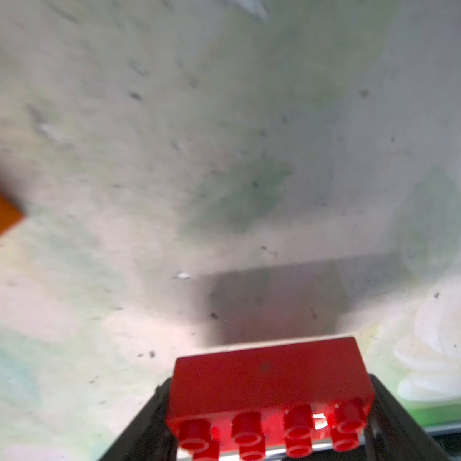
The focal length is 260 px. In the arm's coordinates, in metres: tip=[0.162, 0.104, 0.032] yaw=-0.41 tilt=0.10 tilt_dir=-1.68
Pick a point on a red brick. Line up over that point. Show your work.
Red brick: pixel (267, 371)
Going straight down, the gripper lands at: (266, 386)
Error right in the image ≈ 0.000 m
Error up in the image ≈ 0.018 m
Image right, in the arm's axes = (cos(yaw), sin(yaw)) = (cos(-0.41), sin(-0.41)) = (0.917, -0.399)
Image up, in the arm's axes = (-sin(yaw), cos(yaw)) = (0.399, 0.917)
Move = error right × image right + error up × image up = 0.000 × (0.917, -0.399) + 0.018 × (0.399, 0.917) = (0.007, 0.017) m
Goal = tip + move = (0.162, 0.104) + (0.007, 0.017) = (0.169, 0.121) m
Distance to move = √(0.007² + 0.017²) = 0.018 m
Lined up already (within 0.02 m)? 0.018 < 0.02, so yes
